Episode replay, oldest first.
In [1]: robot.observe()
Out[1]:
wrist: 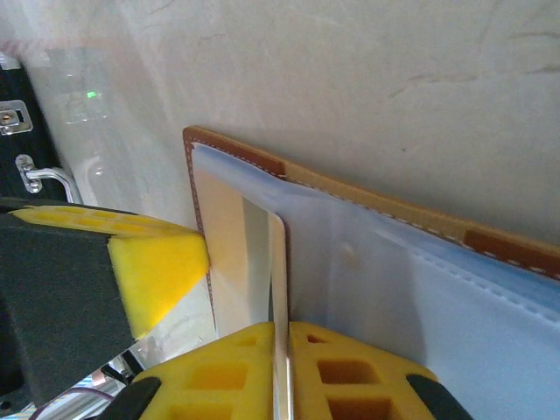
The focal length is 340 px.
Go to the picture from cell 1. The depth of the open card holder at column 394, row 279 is 7.1cm.
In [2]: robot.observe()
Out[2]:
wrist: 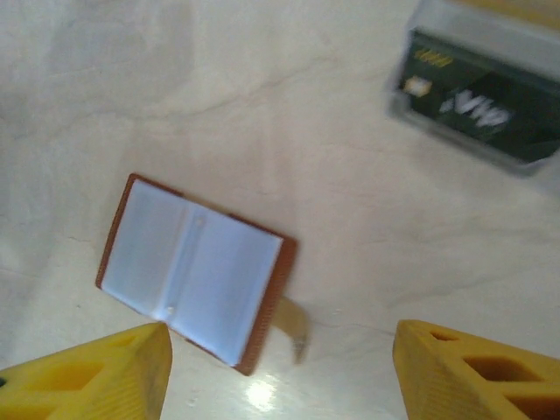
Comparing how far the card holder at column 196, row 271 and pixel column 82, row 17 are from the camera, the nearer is the card holder at column 196, row 271.
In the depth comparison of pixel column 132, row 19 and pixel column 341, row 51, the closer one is pixel column 341, row 51.
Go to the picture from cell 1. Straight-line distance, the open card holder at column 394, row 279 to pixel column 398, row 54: 4.4cm.
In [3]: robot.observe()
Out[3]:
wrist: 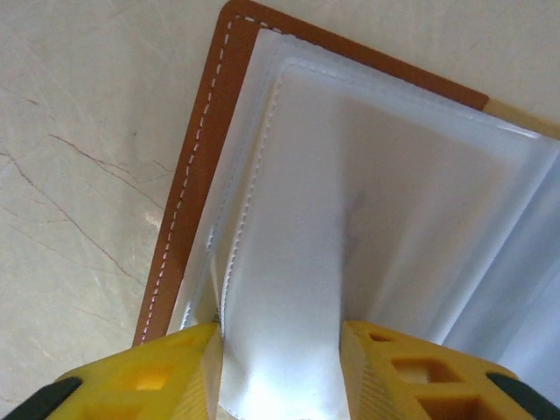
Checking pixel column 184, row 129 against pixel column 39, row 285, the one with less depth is pixel column 184, row 129.
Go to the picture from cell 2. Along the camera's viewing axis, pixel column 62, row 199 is 32.3cm out.
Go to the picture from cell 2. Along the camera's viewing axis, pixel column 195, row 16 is 27.9cm out.
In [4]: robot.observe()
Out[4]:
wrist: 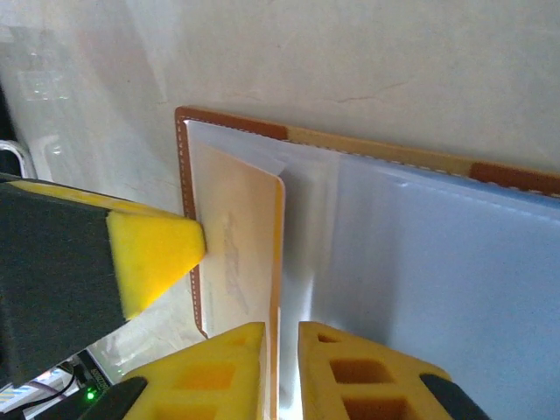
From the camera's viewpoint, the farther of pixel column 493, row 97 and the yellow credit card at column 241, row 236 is the yellow credit card at column 241, row 236.
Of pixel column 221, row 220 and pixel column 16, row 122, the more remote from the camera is pixel column 16, row 122.
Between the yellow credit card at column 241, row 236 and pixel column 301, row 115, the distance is 4.6cm.
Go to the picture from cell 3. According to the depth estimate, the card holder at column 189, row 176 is 8.7cm from the camera.
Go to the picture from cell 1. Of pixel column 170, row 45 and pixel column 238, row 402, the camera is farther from pixel column 170, row 45.
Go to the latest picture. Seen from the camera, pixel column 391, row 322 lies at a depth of 8.6cm.
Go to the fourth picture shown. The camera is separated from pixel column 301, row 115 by 9.1cm.
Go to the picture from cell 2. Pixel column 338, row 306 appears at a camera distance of 22.4cm.
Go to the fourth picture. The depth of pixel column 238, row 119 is 10.6cm.
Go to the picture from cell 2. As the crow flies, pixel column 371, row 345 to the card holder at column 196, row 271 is 13.1cm.
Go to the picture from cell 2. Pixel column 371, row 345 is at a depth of 21.6cm.
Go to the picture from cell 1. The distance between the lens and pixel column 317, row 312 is 9.1cm.
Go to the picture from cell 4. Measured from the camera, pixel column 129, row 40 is 14.0cm away.
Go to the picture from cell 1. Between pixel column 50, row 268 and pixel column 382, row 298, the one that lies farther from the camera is pixel column 50, row 268.
